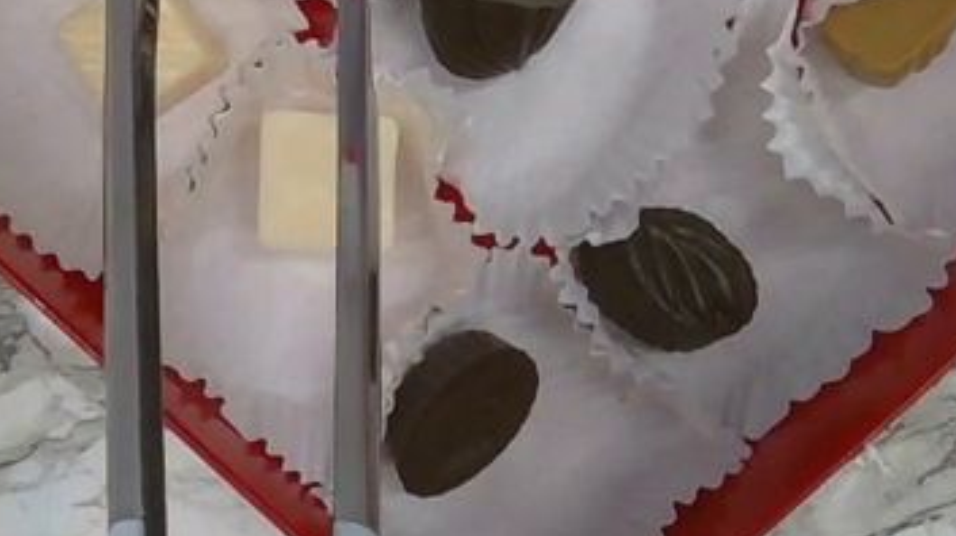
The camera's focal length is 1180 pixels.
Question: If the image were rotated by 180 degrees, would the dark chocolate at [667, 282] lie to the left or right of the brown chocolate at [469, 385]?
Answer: left

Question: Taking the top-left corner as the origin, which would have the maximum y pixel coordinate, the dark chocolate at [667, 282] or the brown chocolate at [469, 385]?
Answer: the brown chocolate

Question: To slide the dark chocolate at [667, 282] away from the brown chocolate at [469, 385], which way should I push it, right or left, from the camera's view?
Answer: right

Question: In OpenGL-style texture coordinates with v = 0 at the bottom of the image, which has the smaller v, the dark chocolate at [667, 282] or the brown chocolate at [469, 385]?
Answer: the brown chocolate

